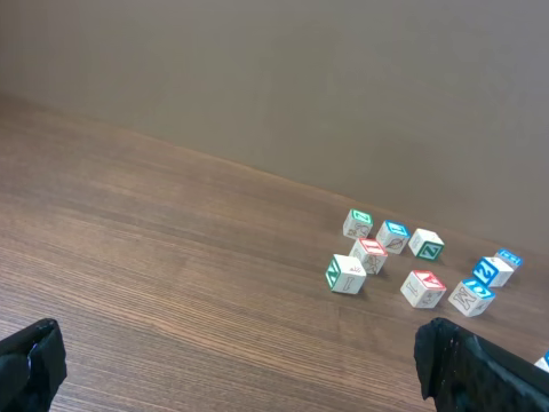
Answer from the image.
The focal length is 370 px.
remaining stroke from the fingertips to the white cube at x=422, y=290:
25.6 cm
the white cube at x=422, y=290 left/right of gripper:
right
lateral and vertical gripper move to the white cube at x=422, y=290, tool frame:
right: 19.3 cm, then down: 19.0 cm
